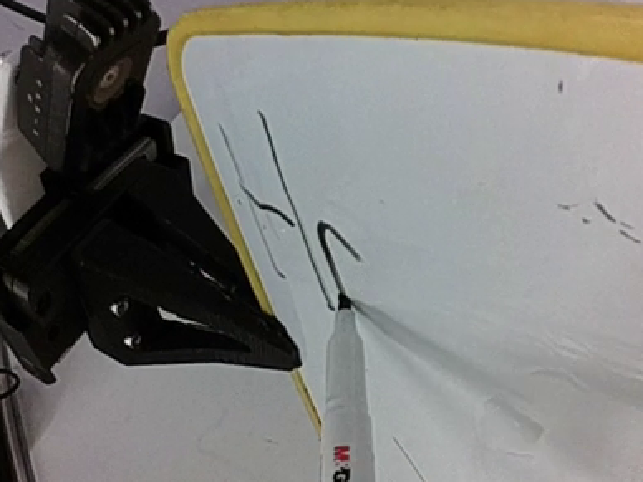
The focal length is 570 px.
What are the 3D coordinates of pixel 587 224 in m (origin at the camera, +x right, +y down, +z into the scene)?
(0.035, -0.002, 0.070)

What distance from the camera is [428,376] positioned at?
0.430 ft

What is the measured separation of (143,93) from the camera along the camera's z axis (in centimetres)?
17.1

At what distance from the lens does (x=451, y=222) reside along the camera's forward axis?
0.092m

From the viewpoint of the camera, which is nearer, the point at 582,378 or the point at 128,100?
the point at 582,378

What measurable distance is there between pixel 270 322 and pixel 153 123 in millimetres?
92

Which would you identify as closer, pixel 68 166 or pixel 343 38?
pixel 343 38

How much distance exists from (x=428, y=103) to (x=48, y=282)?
145 mm

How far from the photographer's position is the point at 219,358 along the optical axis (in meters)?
0.201

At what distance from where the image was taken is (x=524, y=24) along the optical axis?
0.061 metres

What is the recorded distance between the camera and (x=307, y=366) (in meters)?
0.188

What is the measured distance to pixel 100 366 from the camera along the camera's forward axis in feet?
1.424

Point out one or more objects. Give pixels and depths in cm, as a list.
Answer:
- marker [340, 413]: 10.8 cm

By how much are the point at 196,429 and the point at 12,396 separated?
265 millimetres

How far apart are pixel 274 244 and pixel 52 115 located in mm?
72

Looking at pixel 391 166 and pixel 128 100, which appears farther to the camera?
pixel 128 100

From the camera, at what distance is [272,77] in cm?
10.6

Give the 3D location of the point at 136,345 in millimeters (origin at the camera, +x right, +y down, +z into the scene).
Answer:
(-70, 39, 205)
